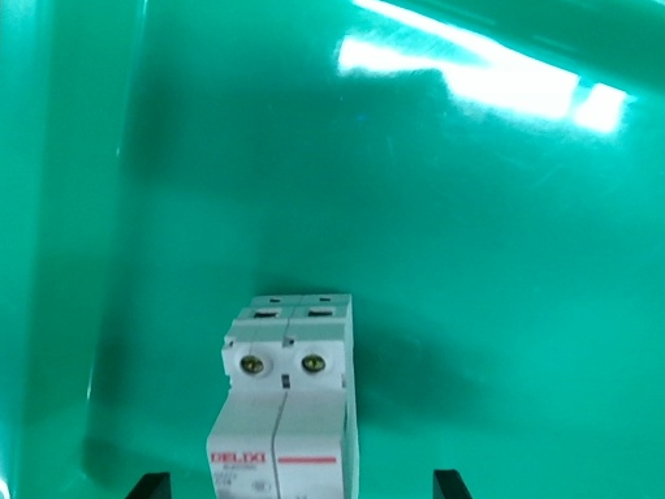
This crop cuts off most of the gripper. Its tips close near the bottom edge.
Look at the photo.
With depth held fixed, what translation aligns the gripper with the breaker located at (284, 435)? Roughly is fine.
=> 0in left, 1in up
How far laterally do the gripper fingers have to travel to be aligned with the green tray located at (509, 166)? Roughly is fine.
=> 3in right
Depth reading at the green tray located at (509, 166)? Roughly is fine.
=> 6in
distance camera the breaker located at (284, 435)
Roughly is fine.
=> 5in
In the wrist-mounted camera's picture, how far above or below the tool's aim does the green tray located at (509, 166) appear? Roughly is fine.
=> 4in up
